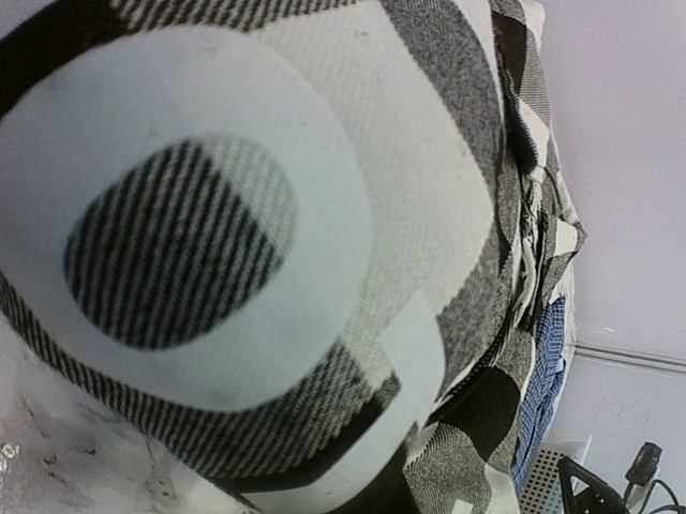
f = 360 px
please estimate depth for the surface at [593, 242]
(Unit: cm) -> 56.6 cm.
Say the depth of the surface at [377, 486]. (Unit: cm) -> 6.9 cm.
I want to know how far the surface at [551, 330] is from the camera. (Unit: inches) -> 13.4 in.
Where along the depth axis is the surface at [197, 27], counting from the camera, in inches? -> 1.4 in.
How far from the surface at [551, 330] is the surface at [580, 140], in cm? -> 29.9 cm.
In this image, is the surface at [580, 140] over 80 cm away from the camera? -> No.
